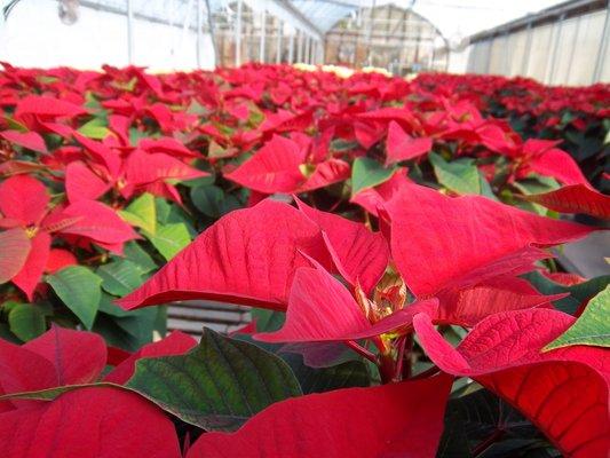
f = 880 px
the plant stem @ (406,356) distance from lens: 43 cm
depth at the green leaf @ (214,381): 39 cm
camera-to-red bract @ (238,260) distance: 39 cm
